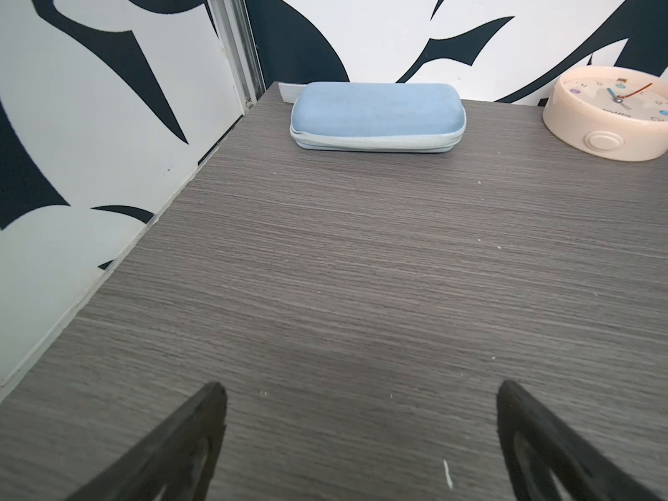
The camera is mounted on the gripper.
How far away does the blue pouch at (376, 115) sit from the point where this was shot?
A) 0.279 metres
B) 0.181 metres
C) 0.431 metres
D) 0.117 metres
A) 0.279 metres
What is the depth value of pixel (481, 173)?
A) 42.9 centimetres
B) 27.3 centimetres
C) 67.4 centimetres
B) 27.3 centimetres
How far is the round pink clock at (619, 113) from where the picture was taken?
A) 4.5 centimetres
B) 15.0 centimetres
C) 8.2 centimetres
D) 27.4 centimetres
D) 27.4 centimetres
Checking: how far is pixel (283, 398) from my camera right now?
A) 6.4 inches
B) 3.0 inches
A) 6.4 inches
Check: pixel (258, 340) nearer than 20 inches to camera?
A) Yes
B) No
A) Yes
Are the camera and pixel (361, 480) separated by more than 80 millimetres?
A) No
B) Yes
B) Yes
